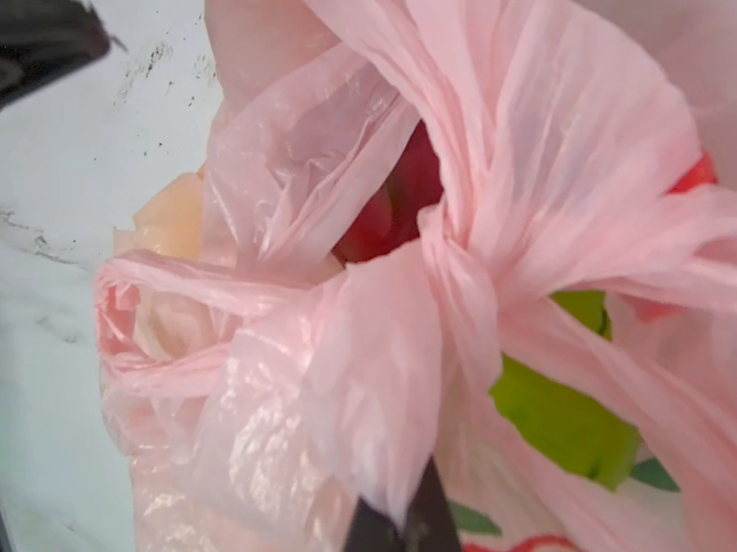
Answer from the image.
Is the camera more than 0.2 m away from the point at x=447, y=87?
Options: No | Yes
=> No
is the knot located at x=451, y=248 further away than 0.04 m from cam
Options: No | Yes
=> Yes
Please tell me the depth of the point at x=685, y=119 as seen from the camera.
Options: 0.086 m | 0.045 m
=> 0.086 m
Estimate depth: the point at x=581, y=142.
Options: 0.090 m | 0.019 m | 0.009 m | 0.042 m
=> 0.090 m
Please identify which of the point at x=0, y=15 and the point at x=324, y=320 is nearest the camera.
Options: the point at x=324, y=320 | the point at x=0, y=15
=> the point at x=0, y=15
Based on this photo, what's the distance between the knot located at x=451, y=248 and the point at x=447, y=87?
=> 0.029 m
